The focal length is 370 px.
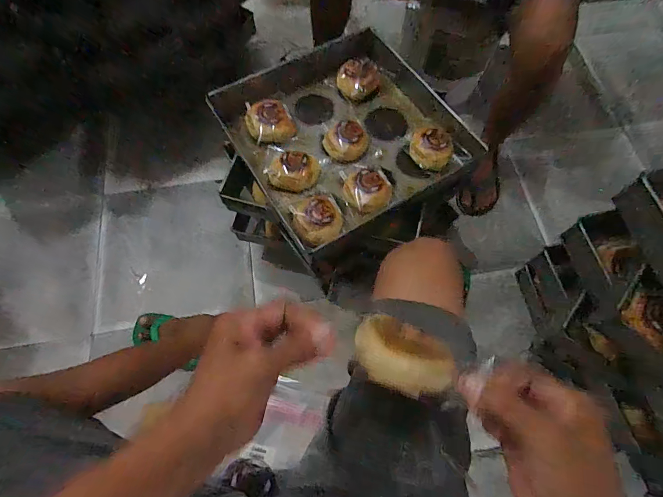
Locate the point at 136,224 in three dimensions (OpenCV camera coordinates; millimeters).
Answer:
(-541, -67, 1015)

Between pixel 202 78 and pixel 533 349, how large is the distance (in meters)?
1.118

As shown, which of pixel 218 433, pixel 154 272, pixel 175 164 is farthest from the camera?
pixel 175 164

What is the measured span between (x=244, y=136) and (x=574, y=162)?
1034mm

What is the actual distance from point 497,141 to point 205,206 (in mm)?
851

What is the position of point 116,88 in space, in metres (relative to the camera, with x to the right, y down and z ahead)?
(-0.614, -0.458, 1.047)

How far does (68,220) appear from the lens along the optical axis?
39.66 inches

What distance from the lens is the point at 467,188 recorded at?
3.601 ft

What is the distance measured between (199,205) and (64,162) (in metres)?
0.428

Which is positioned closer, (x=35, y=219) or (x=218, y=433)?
(x=218, y=433)

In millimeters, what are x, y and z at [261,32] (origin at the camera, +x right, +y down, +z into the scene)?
(-256, -797, 1346)

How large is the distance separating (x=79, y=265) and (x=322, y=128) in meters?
0.757

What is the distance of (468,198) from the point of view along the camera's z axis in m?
1.093

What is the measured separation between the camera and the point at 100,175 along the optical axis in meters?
1.062

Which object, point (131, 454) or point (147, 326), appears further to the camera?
point (147, 326)

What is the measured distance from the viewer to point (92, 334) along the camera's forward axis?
91.4 centimetres

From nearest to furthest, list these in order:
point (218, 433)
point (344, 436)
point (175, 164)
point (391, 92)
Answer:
point (218, 433) < point (344, 436) < point (391, 92) < point (175, 164)

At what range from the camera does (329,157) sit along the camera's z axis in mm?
771

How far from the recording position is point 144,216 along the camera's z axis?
40.23 inches

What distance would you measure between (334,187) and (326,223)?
11.8 cm

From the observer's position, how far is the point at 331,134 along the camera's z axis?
30.07 inches

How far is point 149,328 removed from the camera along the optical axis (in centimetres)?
87.9

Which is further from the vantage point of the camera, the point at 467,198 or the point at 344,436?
the point at 467,198
